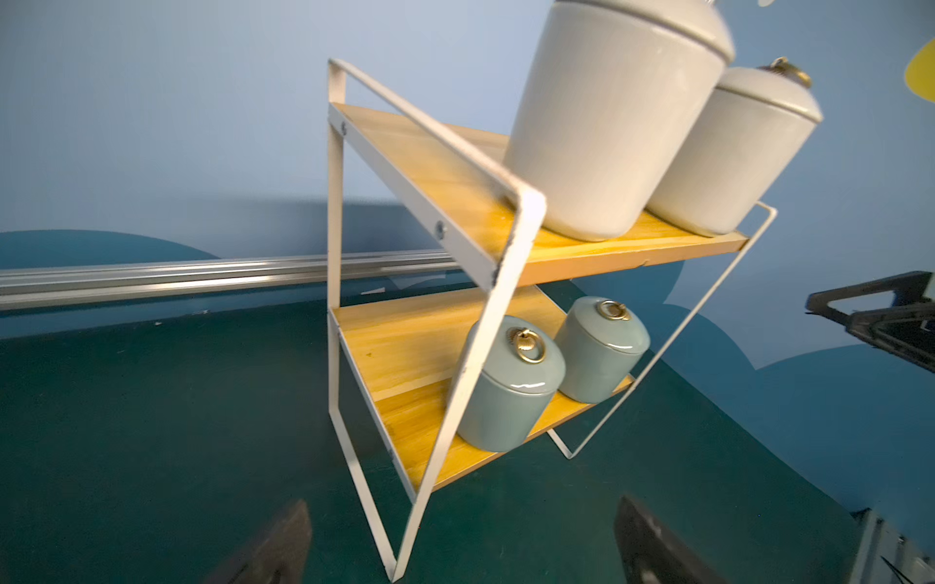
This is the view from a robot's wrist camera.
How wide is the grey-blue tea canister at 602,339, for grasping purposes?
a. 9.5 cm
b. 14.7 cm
a. 9.5 cm
